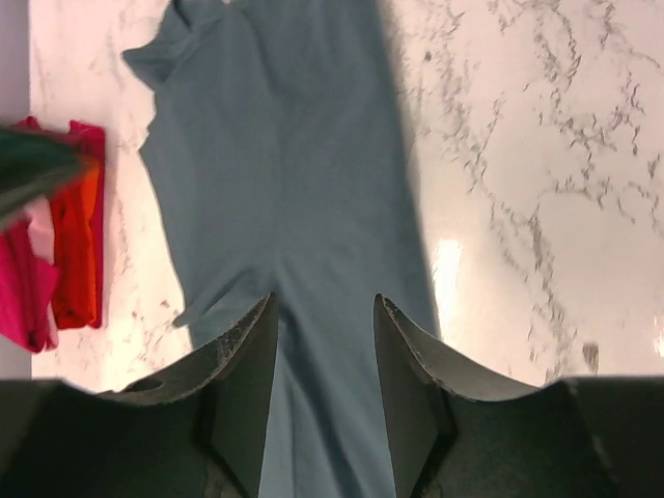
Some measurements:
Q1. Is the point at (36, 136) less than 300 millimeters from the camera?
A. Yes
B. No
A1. A

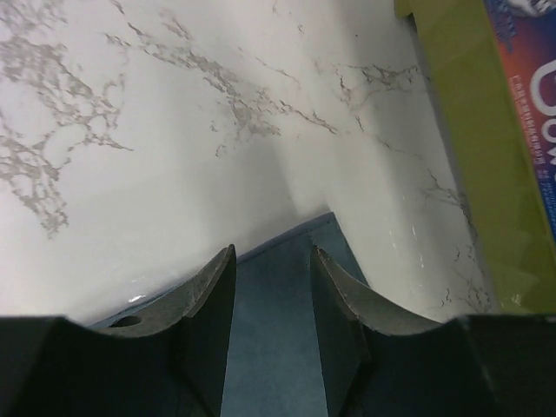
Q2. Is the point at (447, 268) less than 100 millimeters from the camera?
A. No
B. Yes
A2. A

